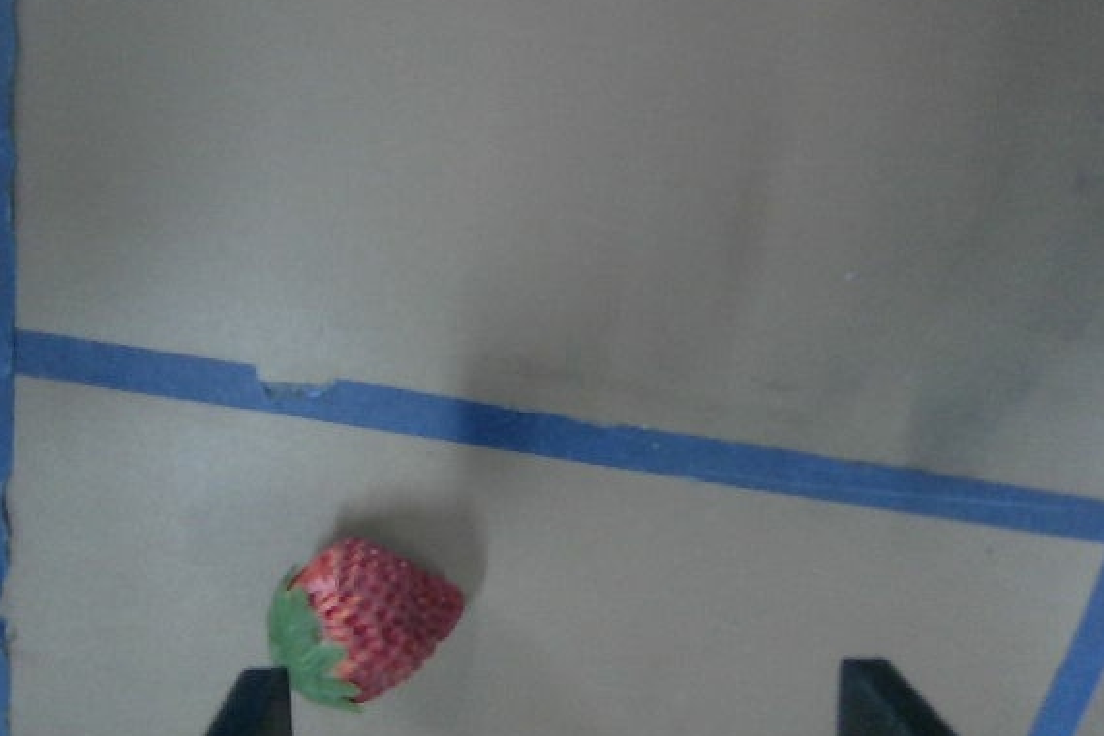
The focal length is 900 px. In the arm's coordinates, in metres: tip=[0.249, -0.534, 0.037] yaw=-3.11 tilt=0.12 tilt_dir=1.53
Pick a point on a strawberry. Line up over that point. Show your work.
Strawberry: pixel (361, 618)
Spot straight below the gripper: (549, 590)
Gap right in the image: about -0.037 m
Gap up in the image: about 0.008 m (as if seen from straight overhead; perspective puts the point's pixel below the landing spot)
Image right, in the arm's axes = (cos(yaw), sin(yaw)) = (cos(-3.11), sin(-3.11)) = (-1.000, -0.032)
Image up, in the arm's axes = (-sin(yaw), cos(yaw)) = (0.032, -1.000)
Move = gap right * image right + gap up * image up = -0.037 * (-1.000, -0.032) + 0.008 * (0.032, -1.000) = (0.037, -0.007) m
Goal = tip + move = (0.249, -0.534) + (0.037, -0.007) = (0.286, -0.541) m
Distance to move = sqrt(0.037^2 + (-0.007)^2) = 0.038 m
Lined up before moving (within 0.02 m)? 0.038 >= 0.02, so no
